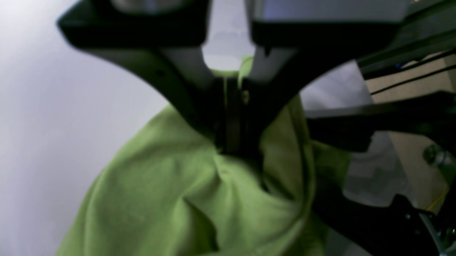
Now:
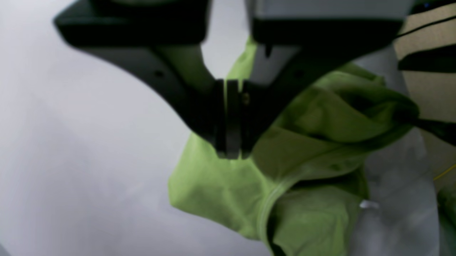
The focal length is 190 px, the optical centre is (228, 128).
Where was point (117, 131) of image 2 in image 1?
[19, 222]
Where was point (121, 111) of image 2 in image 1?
[28, 192]
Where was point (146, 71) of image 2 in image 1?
on the gripper
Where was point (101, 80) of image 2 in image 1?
[7, 145]
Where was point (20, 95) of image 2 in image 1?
out of view
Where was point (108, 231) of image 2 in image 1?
out of view
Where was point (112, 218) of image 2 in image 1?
out of view
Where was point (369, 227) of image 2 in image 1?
out of view
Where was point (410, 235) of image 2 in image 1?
out of view
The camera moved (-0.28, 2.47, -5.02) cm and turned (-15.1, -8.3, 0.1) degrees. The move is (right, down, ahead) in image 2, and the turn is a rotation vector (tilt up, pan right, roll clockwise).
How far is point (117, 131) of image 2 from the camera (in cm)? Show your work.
Match in image 1: (19, 222)
Lens distortion: too large to triangulate
Depth ≈ 21.0 cm
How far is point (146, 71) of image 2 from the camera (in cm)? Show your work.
Match in image 1: it moves with the camera, so can't triangulate
Depth ≈ 5.5 cm
